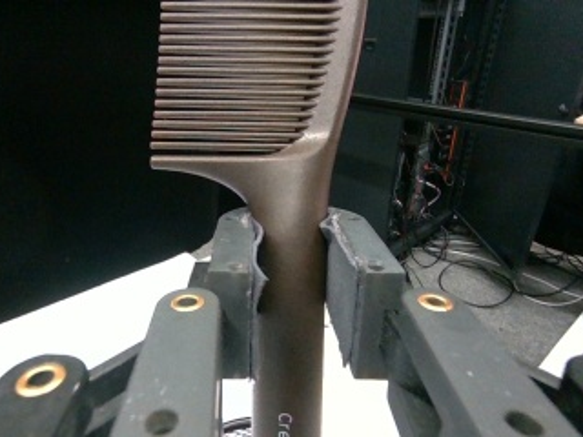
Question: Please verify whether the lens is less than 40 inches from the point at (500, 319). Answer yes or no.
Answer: no

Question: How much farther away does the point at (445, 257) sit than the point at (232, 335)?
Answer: about 69.0 inches

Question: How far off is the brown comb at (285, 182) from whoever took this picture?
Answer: about 3.7 inches

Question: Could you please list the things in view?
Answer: A comb, gripper jaws, a white surface, dark cabinets or racks, and some cables on the floor are in view.

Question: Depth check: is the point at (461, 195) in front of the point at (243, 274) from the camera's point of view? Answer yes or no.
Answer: no

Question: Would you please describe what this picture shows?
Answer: A dark gripper holds a brown comb upright by its handle above a white surface, with dark cabinets and loose cables in the background.

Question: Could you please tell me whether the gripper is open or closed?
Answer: The gripper is closed around the handle of an object.

